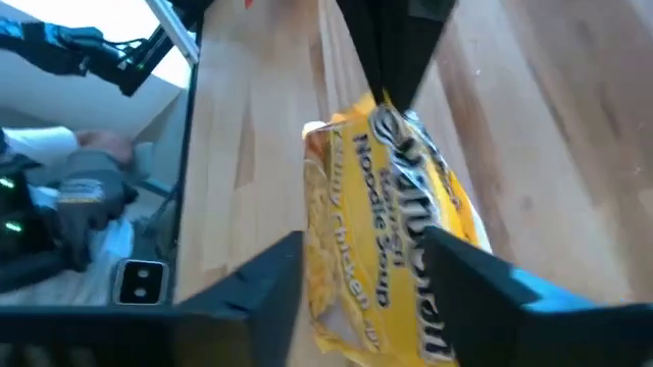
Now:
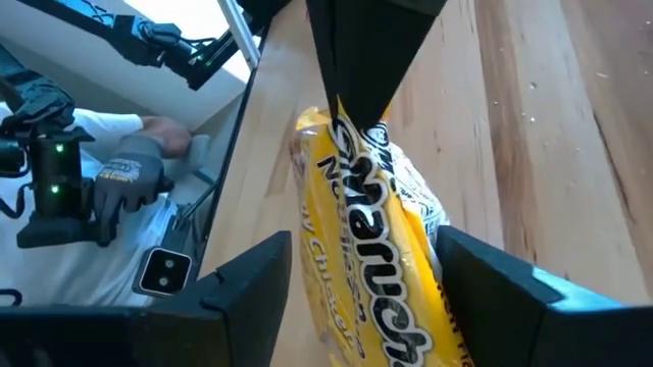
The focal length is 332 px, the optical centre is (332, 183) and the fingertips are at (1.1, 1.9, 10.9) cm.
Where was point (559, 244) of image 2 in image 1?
[517, 173]
